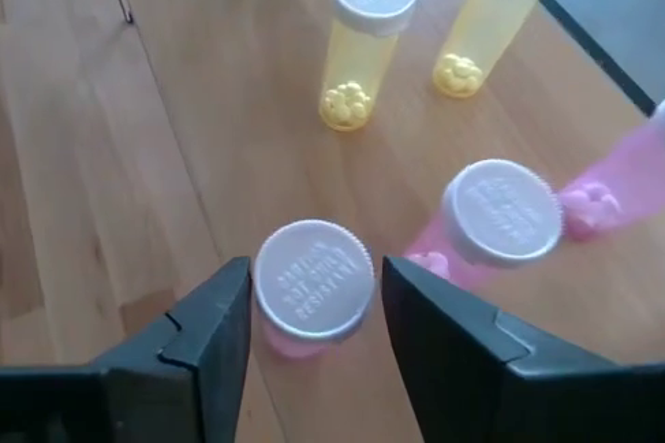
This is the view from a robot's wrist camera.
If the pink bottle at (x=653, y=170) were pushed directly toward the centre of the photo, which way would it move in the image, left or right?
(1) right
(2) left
2

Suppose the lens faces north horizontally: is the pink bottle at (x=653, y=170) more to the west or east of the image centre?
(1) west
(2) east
2

